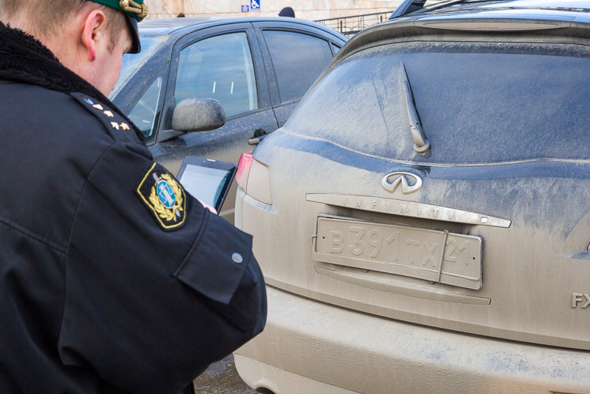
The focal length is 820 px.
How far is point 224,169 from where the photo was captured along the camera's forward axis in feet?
7.17

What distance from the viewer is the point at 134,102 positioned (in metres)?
4.50

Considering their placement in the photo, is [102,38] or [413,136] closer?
[102,38]

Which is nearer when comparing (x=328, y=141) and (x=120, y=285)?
(x=120, y=285)

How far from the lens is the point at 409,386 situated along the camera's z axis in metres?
2.50

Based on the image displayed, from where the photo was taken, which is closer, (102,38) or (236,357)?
(102,38)

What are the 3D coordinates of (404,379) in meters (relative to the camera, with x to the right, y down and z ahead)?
(0.33, 0.55, 2.51)

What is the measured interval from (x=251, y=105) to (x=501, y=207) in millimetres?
2944

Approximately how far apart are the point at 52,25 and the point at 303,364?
163 cm

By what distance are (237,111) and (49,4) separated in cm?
365

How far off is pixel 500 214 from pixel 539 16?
731mm

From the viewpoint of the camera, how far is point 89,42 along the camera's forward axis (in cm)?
150

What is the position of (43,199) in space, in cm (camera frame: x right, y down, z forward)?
(-40, 0, 131)

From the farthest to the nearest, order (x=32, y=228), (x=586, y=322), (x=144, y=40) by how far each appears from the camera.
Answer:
(x=144, y=40), (x=586, y=322), (x=32, y=228)

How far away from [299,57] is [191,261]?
4371 mm

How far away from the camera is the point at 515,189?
95.8 inches

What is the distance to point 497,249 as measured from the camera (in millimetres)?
2425

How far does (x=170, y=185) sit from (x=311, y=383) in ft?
4.99

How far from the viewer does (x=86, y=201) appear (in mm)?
1311

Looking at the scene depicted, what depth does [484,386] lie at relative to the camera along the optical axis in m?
2.37

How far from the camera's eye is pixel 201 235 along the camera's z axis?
141 cm

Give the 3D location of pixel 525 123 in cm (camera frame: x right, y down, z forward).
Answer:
(72, -23, 256)

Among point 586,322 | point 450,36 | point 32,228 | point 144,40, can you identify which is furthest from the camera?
point 144,40
